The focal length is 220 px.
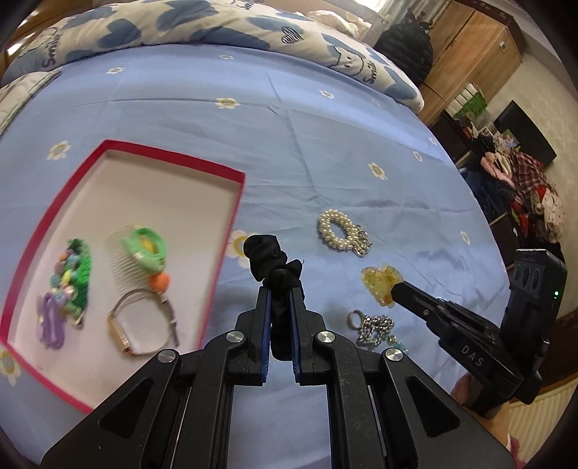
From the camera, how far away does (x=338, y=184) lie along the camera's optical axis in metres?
0.349

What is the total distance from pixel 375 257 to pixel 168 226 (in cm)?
27.3

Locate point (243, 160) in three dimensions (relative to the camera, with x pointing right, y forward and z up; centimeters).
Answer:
(-5.0, 30.4, 11.1)

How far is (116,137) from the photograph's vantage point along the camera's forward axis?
24.5 centimetres

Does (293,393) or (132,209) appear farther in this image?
(132,209)

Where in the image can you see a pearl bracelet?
(339,229)

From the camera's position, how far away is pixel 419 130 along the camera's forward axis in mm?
763

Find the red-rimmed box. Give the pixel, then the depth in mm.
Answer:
(231, 216), 249 mm

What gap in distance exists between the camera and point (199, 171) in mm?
258

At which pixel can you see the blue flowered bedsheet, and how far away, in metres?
(325, 144), 0.397 metres

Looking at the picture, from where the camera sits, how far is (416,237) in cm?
36.1

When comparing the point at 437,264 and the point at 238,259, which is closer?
the point at 238,259

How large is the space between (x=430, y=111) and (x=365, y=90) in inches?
58.91

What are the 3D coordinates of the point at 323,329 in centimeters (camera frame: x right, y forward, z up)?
(1.9, 9.0, -4.0)

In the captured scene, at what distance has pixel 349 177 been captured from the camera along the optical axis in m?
0.371

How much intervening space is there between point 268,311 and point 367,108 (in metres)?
0.775

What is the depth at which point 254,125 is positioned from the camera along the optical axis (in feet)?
1.159

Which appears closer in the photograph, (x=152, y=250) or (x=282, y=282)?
(x=282, y=282)

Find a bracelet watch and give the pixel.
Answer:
[144,324]

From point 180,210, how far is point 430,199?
1.799ft

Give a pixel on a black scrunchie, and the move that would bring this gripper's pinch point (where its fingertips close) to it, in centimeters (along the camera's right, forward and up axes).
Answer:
(269, 254), offset (-0.5, -0.1, 2.5)

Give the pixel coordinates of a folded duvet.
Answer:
(216,21)

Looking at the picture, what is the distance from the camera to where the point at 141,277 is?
0.590 ft
